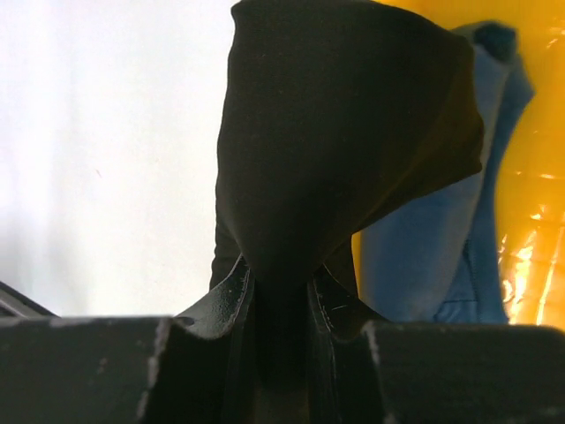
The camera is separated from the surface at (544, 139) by 0.218 metres.
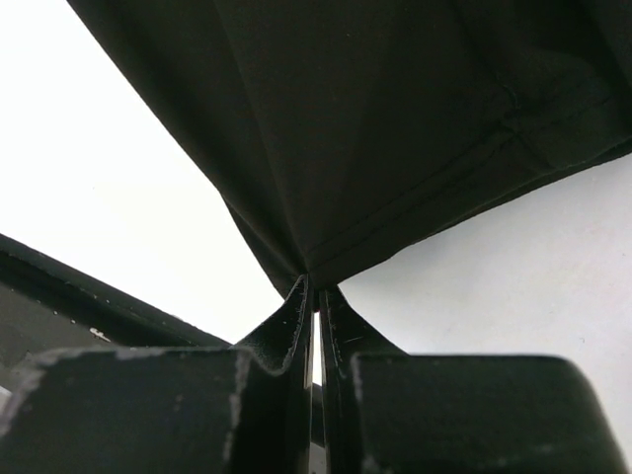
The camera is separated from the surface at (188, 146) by 0.159 metres.
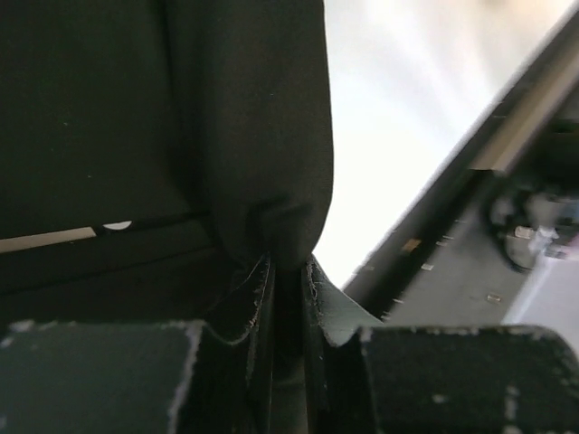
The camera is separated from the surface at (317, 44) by 0.135 metres.
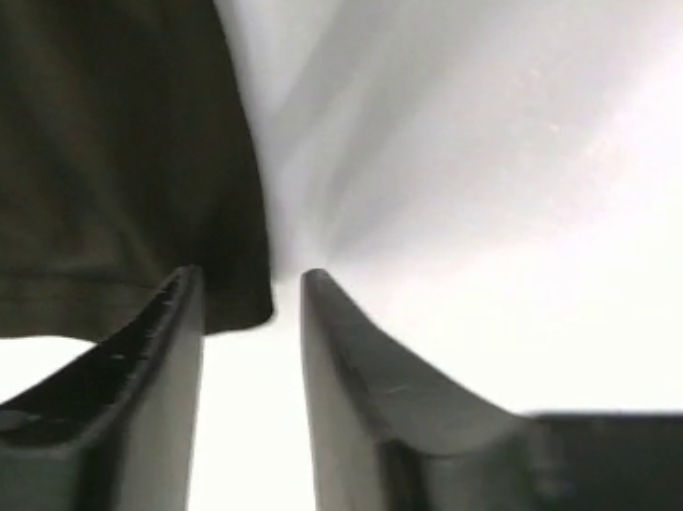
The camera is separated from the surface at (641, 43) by 0.142 metres.
